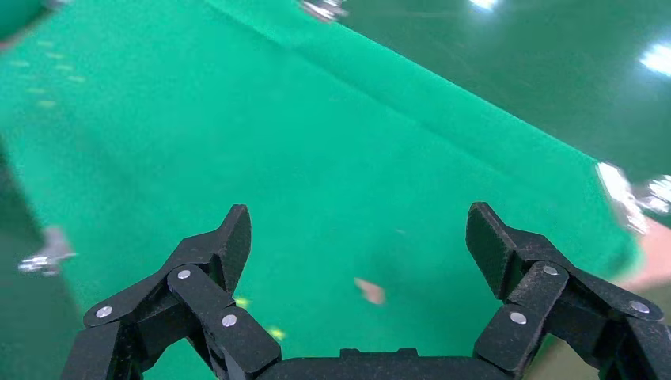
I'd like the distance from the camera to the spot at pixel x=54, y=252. It's roughly 53.3 centimeters from the lens.
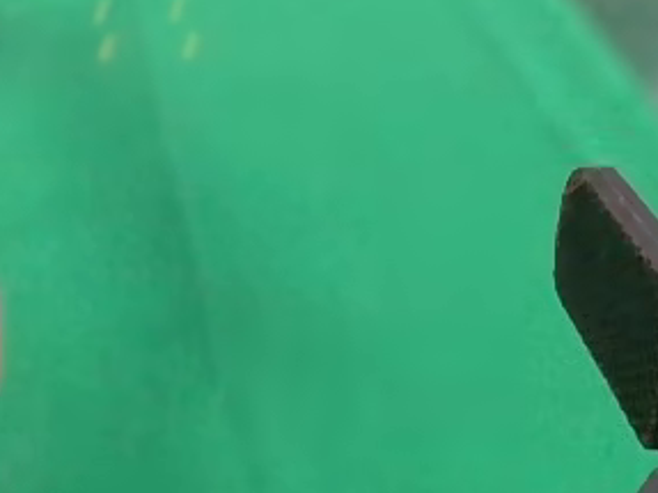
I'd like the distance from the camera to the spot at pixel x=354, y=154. It's roughly 72.6 centimeters from the lens.
